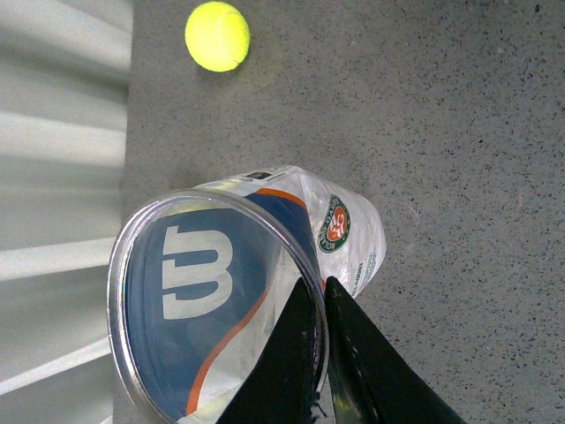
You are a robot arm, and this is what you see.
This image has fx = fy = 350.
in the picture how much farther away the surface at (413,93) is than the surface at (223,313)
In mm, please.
181mm
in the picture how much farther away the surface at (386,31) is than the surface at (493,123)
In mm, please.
46mm
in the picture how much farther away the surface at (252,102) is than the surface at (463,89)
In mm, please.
115mm
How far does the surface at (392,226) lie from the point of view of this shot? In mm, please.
317mm
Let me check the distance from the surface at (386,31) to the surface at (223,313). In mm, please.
305mm
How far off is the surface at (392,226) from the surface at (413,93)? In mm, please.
119mm
